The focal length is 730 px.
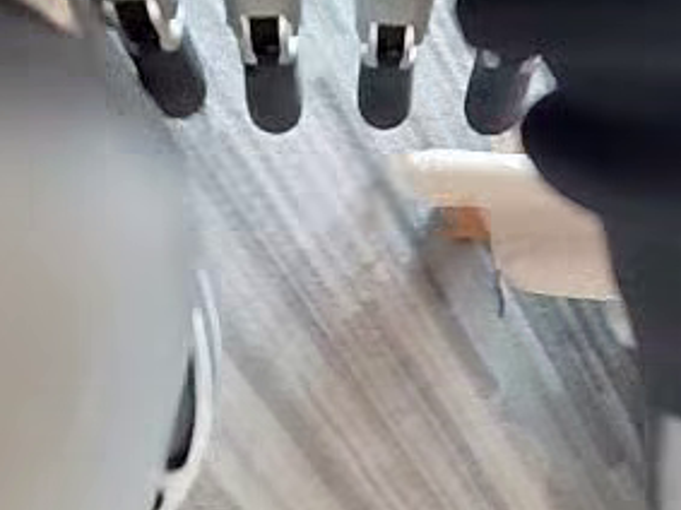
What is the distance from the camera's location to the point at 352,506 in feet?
2.12

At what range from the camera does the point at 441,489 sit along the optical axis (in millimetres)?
685

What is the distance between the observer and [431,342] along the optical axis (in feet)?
2.13

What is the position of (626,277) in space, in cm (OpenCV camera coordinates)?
(3.3, 0.3, 8.4)

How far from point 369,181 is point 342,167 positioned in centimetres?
2.7

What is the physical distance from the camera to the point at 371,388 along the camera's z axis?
2.074 feet

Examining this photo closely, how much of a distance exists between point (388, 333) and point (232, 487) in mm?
177

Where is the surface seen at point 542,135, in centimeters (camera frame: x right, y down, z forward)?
(2.2, -1.3, 8.0)

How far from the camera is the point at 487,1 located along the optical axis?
7.4 cm

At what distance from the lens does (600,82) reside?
6.8cm

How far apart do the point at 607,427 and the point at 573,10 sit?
773 mm

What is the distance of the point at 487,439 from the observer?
69.7cm

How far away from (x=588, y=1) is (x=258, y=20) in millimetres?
112

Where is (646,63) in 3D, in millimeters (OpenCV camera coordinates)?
(27, -17, 62)

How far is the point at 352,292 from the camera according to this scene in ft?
1.99

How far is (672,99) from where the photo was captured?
2.50 inches
